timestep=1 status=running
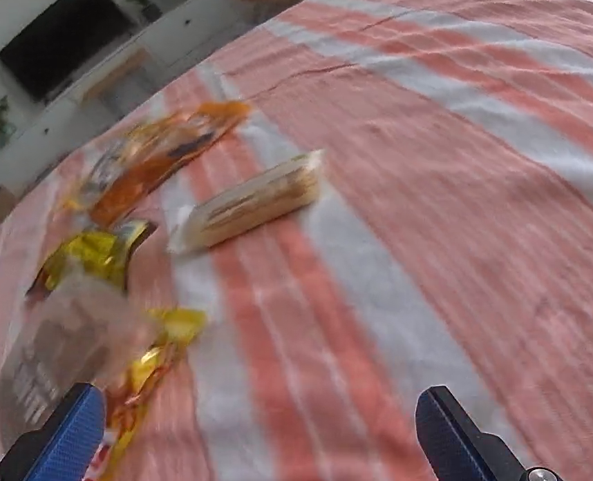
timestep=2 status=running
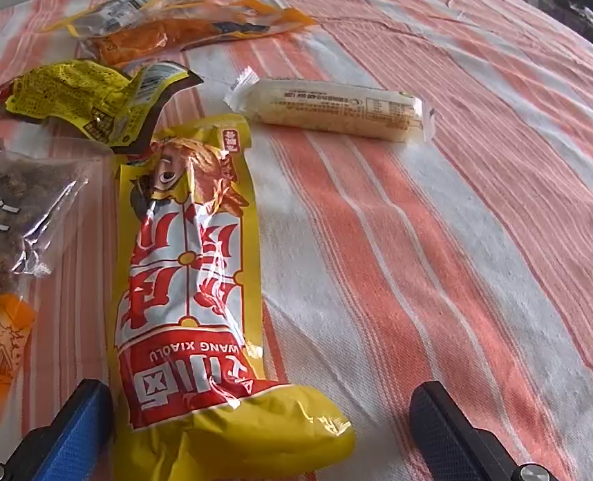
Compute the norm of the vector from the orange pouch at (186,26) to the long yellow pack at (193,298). Around 235 millimetres.
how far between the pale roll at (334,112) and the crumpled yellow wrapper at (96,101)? Around 122 millimetres.
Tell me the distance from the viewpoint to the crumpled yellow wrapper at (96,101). Around 197 millimetres.
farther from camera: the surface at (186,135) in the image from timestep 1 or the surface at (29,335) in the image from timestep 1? The surface at (186,135) in the image from timestep 1.
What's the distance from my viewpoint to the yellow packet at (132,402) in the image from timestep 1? Around 177 millimetres.
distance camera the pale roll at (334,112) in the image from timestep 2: Around 201 millimetres.
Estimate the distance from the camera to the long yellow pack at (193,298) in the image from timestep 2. Around 112 millimetres.
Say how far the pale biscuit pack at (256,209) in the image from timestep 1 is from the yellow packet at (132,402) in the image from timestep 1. Around 122 millimetres.
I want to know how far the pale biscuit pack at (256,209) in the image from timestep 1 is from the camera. Around 236 millimetres.
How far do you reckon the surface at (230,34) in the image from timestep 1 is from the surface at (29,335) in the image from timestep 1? Around 2745 millimetres.
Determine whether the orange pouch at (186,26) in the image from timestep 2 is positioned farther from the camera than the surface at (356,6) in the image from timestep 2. No.
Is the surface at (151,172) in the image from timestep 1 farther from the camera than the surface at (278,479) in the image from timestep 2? Yes.
